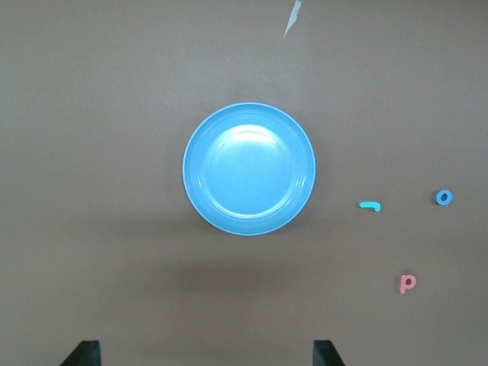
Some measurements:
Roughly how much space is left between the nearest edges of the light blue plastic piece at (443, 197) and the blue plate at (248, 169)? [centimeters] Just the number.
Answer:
20.0
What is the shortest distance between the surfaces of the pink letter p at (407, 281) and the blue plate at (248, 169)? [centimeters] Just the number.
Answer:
20.8
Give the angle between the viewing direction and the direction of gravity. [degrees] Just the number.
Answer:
6
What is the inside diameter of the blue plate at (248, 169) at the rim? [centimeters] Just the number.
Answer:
18.3
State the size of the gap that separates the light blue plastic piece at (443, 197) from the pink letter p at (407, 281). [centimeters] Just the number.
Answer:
12.3
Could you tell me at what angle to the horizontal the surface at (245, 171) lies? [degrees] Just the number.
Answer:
2
